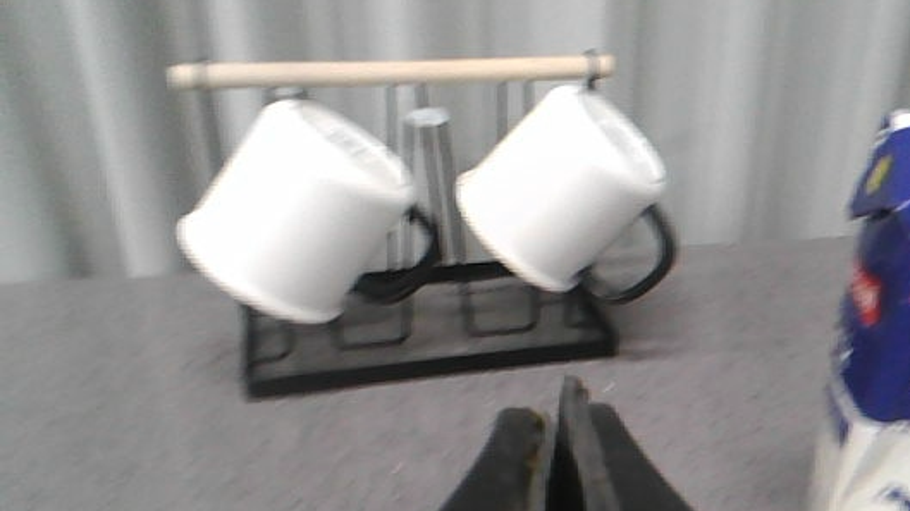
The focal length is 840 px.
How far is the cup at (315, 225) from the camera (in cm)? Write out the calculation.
True size ~ 12.4 cm
Edges: (227, 160), (409, 295)
Apparent size = sqrt((409 - 227)**2 + (295 - 160)**2) = 227 px
Distance = focal length * true size / apparent size = 840 * 12.4 / 227 = 45.9 cm
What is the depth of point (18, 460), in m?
0.44
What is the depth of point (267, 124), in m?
0.43
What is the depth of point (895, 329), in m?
0.27
